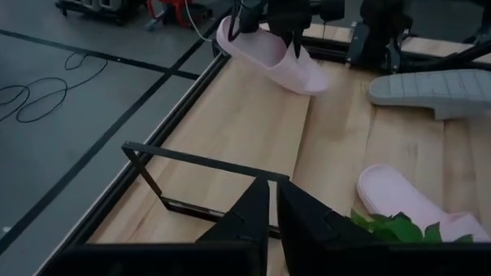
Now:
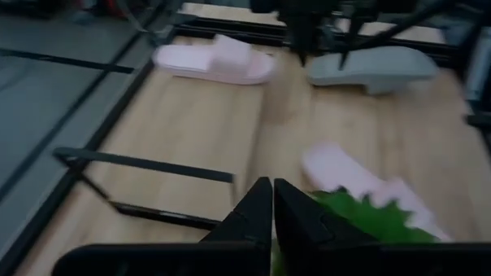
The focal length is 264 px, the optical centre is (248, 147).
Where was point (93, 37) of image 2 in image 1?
[160, 43]
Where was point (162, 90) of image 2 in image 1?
[222, 96]
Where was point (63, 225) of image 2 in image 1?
[121, 211]
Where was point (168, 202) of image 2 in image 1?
[218, 204]
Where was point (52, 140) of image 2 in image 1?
[114, 133]
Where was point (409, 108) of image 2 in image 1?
[485, 138]
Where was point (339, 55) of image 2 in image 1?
[405, 76]
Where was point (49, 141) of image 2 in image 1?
[112, 133]
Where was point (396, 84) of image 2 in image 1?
[471, 110]
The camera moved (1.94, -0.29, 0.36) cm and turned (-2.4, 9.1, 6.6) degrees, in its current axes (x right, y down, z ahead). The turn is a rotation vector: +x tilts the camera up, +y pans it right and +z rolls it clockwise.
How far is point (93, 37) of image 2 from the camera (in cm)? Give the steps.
Match in image 1: (160, 43)
Lens distortion: small
Corrected for the turn = (160, 43) rotated by (2.4, -9.1, -6.6) degrees = (95, 36)
Shift in x = 95 − 93 = 2 px, too small to triangulate
Estimated depth ≈ 232.4 cm
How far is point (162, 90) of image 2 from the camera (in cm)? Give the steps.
Match in image 1: (222, 96)
Lens distortion: small
Corrected for the turn = (222, 96) rotated by (2.4, -9.1, -6.6) degrees = (172, 89)
Shift in x = 172 − 162 = 10 px
Pixels from centre = 172 − 248 = -76 px
Depth = (focal length × move right − pixels from centre × move ahead) / shift = (264 × 1.94 − (-76) × 0.36) / 10 = (512.16 − (-27.36)) / 10 = 539.52 / 10 = 54.0 cm
